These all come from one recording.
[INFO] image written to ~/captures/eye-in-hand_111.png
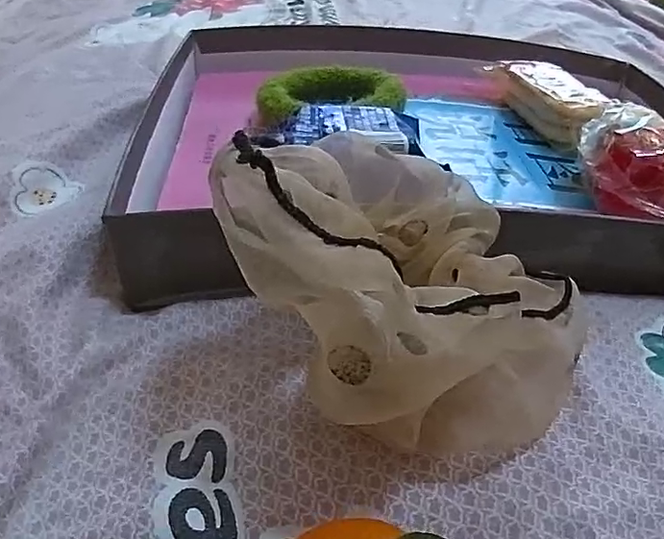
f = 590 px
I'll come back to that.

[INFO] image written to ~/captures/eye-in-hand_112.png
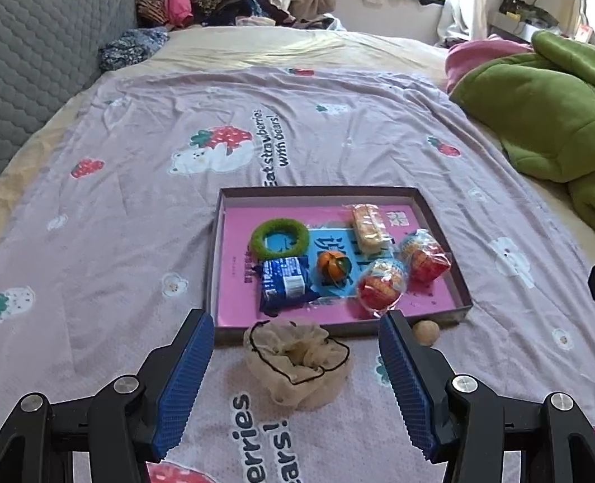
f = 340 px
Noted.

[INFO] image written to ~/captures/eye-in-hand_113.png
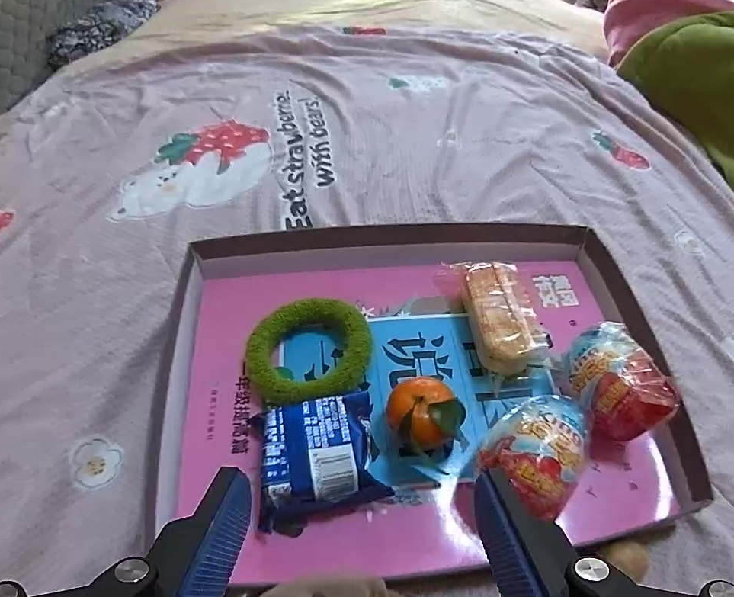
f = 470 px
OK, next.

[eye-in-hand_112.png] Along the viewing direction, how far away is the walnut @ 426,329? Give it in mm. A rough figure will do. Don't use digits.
Three hundred forty-four millimetres

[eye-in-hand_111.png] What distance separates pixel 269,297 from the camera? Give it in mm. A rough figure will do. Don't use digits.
One hundred eighteen millimetres

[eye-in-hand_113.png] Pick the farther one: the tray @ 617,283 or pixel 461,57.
Pixel 461,57

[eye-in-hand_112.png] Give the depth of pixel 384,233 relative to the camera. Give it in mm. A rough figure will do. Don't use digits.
Four hundred thirty-eight millimetres

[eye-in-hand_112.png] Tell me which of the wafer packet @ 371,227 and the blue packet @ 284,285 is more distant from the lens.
The wafer packet

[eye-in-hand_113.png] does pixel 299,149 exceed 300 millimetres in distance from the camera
Yes

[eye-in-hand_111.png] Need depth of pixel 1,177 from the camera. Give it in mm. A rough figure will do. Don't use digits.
Two hundred forty-nine millimetres

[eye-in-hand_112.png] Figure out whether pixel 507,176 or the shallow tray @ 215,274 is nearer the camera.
The shallow tray @ 215,274

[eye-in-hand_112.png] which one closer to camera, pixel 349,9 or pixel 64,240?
Pixel 64,240

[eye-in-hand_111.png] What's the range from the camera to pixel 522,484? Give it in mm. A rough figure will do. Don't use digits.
One hundred thirty millimetres

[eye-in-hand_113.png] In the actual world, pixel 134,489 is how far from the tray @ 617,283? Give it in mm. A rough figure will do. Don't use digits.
Three hundred thirty-nine millimetres

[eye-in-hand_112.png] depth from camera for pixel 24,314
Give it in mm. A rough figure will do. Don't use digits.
Three hundred twenty-four millimetres

